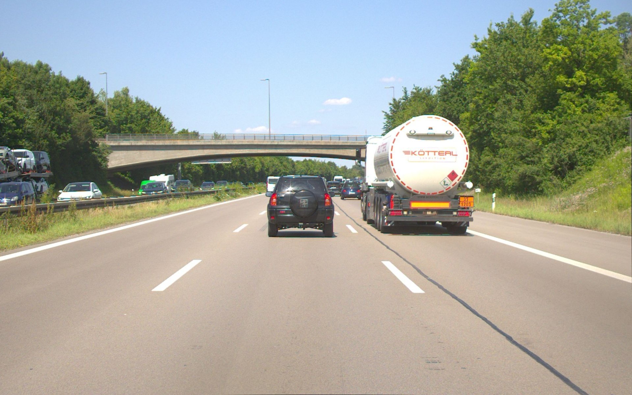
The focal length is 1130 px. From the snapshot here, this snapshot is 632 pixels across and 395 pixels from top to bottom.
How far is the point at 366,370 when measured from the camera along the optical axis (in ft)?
29.8

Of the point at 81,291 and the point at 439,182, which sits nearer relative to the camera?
the point at 81,291

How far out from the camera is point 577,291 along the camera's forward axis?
15.9 metres

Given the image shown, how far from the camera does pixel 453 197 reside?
3146 centimetres

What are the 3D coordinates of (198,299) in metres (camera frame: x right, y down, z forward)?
(-1.45, 1.33, 14.26)

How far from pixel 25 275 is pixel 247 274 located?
3455 mm

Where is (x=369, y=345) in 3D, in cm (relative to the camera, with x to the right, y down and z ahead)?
(51, 140, 1044)

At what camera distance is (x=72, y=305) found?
13.4 metres

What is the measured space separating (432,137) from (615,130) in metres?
35.8

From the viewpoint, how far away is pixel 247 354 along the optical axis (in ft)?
32.1

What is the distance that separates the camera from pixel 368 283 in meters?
16.7

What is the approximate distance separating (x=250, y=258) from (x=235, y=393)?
1352 cm

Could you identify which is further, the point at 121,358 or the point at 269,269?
the point at 269,269

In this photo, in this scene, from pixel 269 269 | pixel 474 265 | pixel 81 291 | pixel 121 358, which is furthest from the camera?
pixel 474 265

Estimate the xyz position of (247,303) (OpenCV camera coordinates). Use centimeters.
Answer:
(-81, 134, 1382)

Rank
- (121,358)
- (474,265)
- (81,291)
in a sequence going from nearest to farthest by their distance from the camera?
1. (121,358)
2. (81,291)
3. (474,265)

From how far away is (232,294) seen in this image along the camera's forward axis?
14834 millimetres

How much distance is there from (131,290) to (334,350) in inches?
224

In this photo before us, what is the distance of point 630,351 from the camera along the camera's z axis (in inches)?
409

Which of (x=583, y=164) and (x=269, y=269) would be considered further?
(x=583, y=164)

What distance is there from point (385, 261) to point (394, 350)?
36.5 ft

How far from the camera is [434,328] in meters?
11.8

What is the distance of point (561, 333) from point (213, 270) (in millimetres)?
8449
